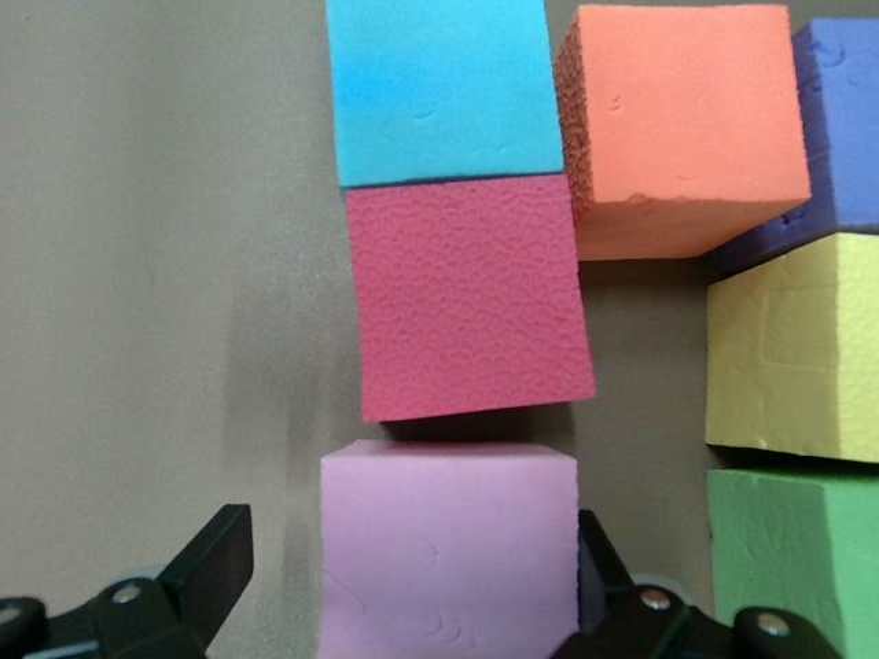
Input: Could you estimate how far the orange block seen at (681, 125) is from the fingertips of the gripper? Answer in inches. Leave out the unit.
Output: 5.6
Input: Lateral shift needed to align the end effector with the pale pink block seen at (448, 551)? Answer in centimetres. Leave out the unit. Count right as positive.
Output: 1.2
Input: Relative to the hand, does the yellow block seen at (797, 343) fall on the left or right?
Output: right
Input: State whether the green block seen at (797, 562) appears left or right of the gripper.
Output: right
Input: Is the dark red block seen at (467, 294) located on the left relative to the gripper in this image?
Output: No
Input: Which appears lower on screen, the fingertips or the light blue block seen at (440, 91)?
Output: The fingertips
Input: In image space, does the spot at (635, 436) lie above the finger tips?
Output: Yes
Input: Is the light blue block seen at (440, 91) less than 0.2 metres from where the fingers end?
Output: Yes
